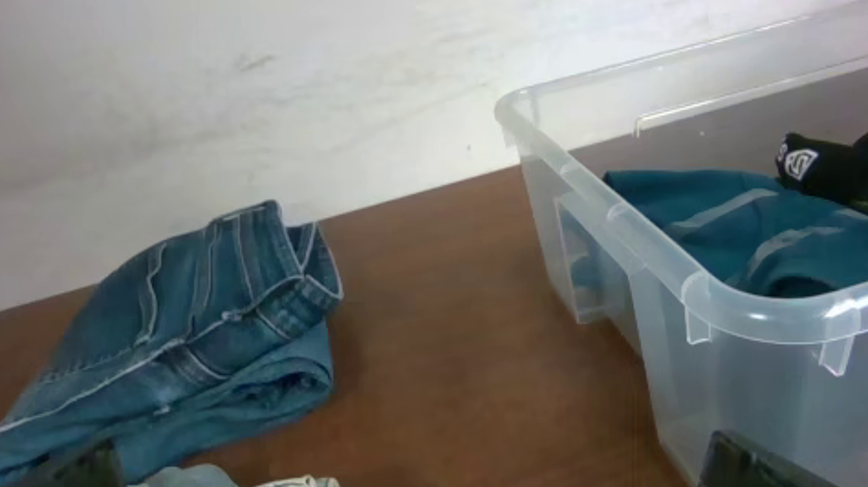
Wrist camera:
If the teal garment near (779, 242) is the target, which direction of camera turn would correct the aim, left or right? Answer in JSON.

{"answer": "right"}

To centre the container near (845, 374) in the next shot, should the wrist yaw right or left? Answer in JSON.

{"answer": "right"}

